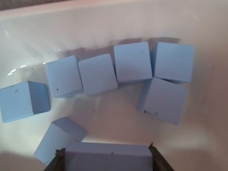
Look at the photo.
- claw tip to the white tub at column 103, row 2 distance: 100 mm
